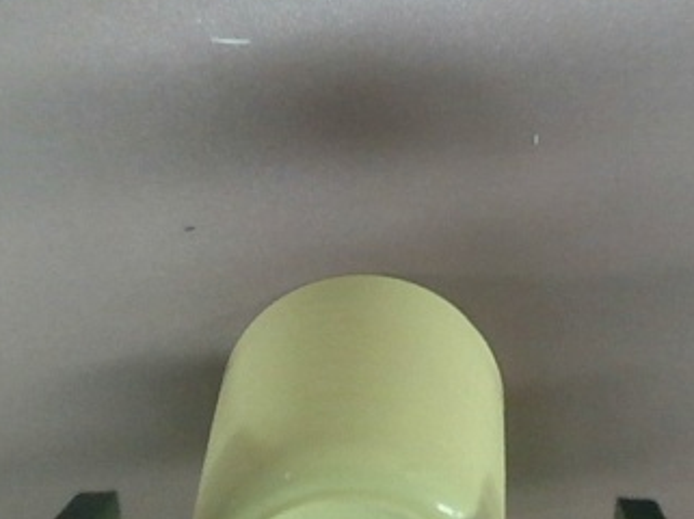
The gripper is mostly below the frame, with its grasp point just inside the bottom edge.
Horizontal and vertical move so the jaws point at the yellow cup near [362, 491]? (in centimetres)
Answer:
Left: 0.1 cm and up: 1.6 cm.
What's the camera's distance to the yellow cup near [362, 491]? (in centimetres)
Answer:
14.0 cm.
